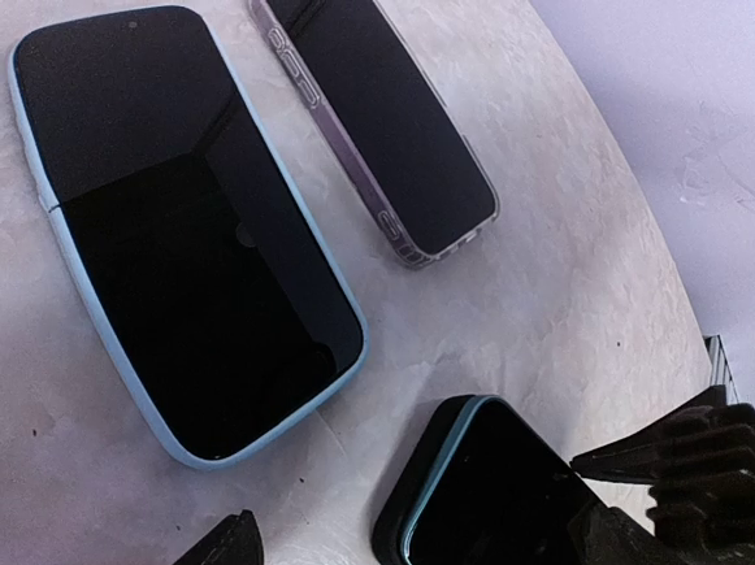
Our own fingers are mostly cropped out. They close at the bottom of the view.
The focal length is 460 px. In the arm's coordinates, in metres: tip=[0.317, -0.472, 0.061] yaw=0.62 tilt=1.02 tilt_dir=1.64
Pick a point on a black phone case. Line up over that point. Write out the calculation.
Black phone case: at (387, 535)
Where the gripper would land: (314, 521)
Gap right in the image ≈ 0.023 m
Gap up in the image ≈ -0.005 m
Image right, in the arm's axes = (cos(yaw), sin(yaw)) = (cos(0.62), sin(0.62)) = (0.814, 0.581)
Image up, in the arm's axes = (-sin(yaw), cos(yaw)) = (-0.581, 0.814)
Move = gap right × image right + gap up × image up = 0.023 × (0.814, 0.581) + (-0.005) × (-0.581, 0.814) = (0.022, 0.009) m
New position = tip + move = (0.317, -0.472) + (0.022, 0.009) = (0.339, -0.463) m
Length of the move = √(0.022² + 0.009²) = 0.024 m
Lined up already (within 0.02 m)? 0.024 ≥ 0.02, so no
